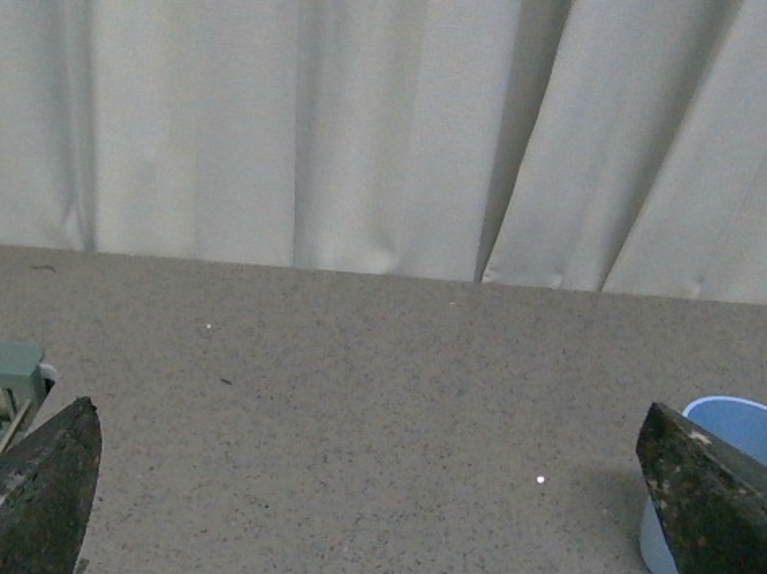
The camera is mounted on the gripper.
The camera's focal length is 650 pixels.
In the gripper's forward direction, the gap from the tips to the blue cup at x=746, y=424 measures 20.7 centimeters.
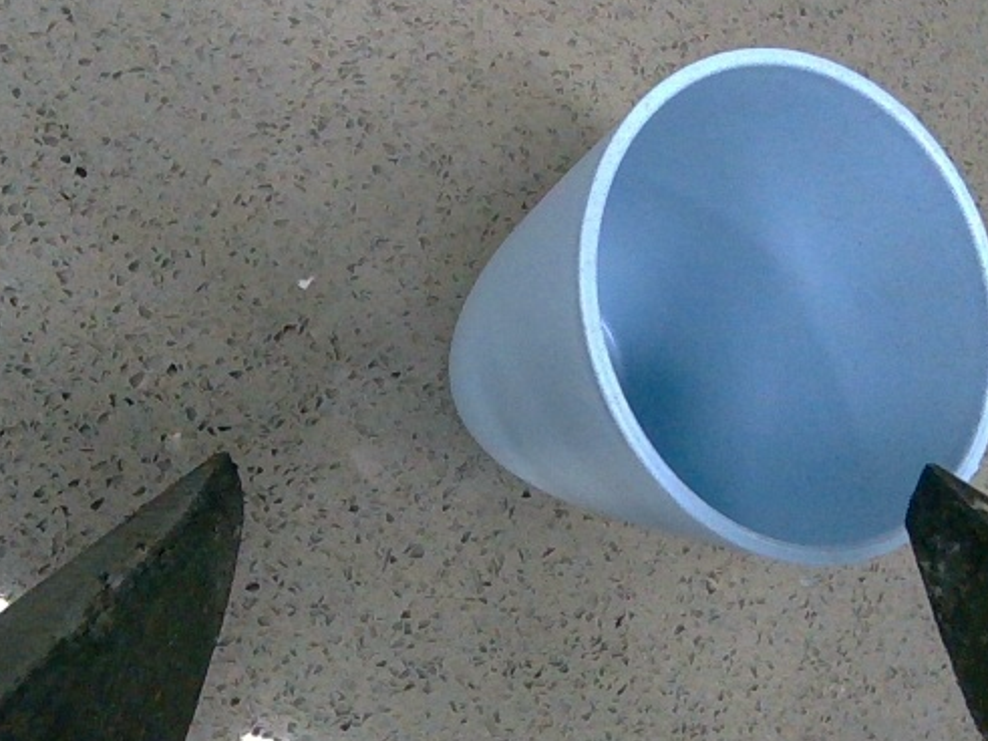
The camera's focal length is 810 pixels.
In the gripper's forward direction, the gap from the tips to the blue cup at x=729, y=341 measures 8.1 centimeters.
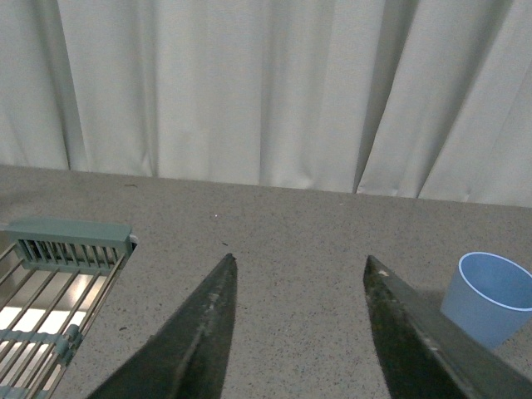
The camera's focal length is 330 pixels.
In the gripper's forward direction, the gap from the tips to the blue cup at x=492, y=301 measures 14.9 centimeters.
